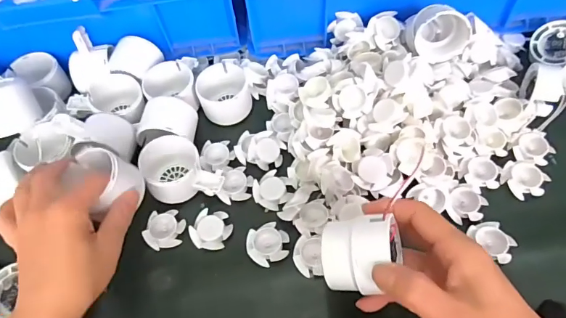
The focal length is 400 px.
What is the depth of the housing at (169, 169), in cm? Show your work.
Opposite edges: (169, 134), (169, 204)
Physical size: about 7.3 cm
Apparent size = 204 - 134 = 70 px
Depth = focal length * physical size / apparent size = 400 * 7.3 / 70 = 41.7 cm
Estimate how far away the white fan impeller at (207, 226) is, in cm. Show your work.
Opposite edges: (188, 228), (233, 228)
Physical size: about 4.5 cm
Apparent size = 233 - 188 = 45 px
Depth = focal length * physical size / apparent size = 400 * 4.5 / 45 = 40.0 cm
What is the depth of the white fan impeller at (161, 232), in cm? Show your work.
Opposite edges: (142, 231), (183, 231)
Physical size: about 4.2 cm
Apparent size = 183 - 142 = 41 px
Depth = focal length * physical size / apparent size = 400 * 4.2 / 41 = 41.0 cm
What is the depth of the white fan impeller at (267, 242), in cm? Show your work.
Opposite edges: (267, 222), (267, 268)
Physical size: about 4.4 cm
Apparent size = 268 - 222 = 46 px
Depth = focal length * physical size / apparent size = 400 * 4.4 / 46 = 38.3 cm
